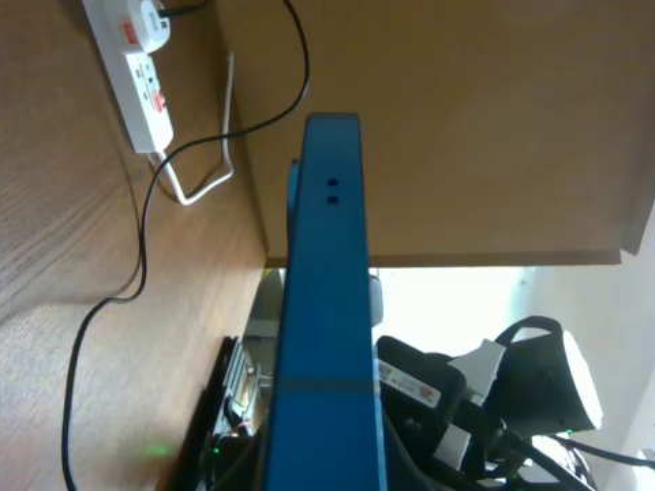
The image puts the spot at <239, 89> at a depth of 0.839m.
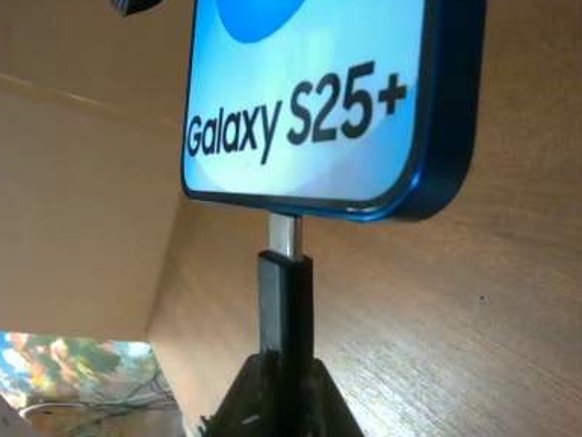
The image puts the spot at <502, 278> at a depth of 0.304m.
